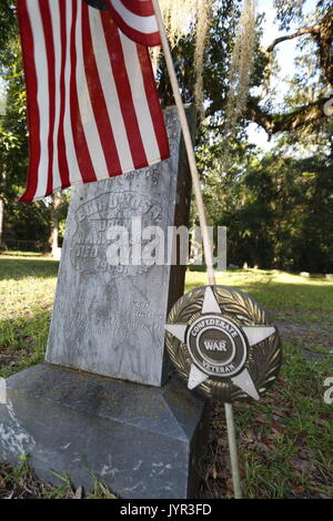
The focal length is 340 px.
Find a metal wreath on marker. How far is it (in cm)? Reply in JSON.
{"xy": [223, 344], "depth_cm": 41.7}
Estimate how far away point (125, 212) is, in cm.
62.0
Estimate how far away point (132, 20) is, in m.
0.47
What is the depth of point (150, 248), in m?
0.60
